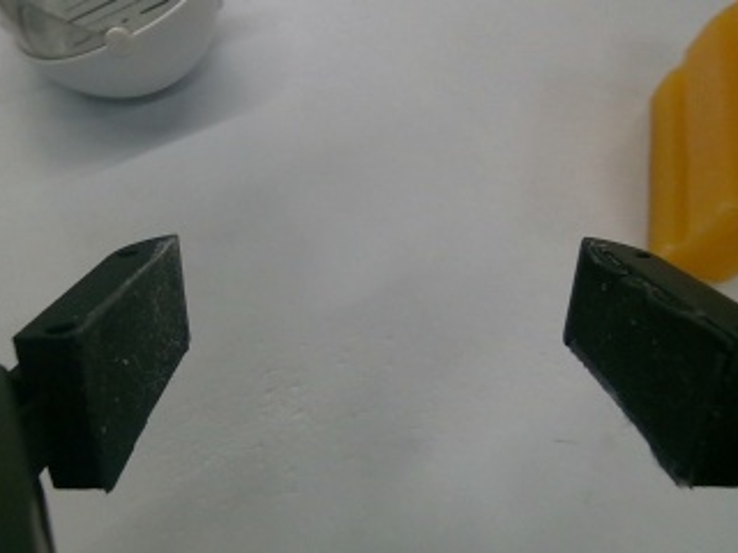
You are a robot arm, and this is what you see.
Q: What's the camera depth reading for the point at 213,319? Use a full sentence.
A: In camera coordinates, the point at 213,319 has a depth of 180 millimeters.
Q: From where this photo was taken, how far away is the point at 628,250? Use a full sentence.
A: The point at 628,250 sits 98 millimeters from the camera.
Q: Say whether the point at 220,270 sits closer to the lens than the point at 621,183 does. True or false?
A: True.
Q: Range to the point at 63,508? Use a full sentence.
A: The estimated depth of the point at 63,508 from the camera is 146 millimeters.
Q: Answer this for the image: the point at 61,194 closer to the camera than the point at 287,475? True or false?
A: False.
